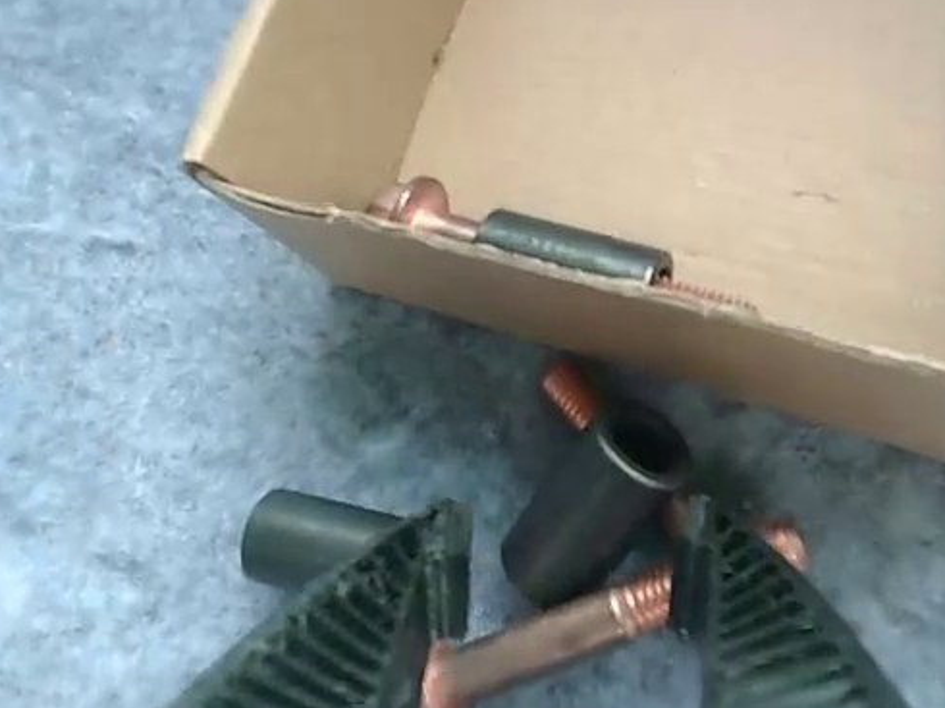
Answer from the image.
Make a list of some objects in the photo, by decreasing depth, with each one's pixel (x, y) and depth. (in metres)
- copper bolt: [423, 203], 0.165 m
- copper bolt: [567, 388], 0.158 m

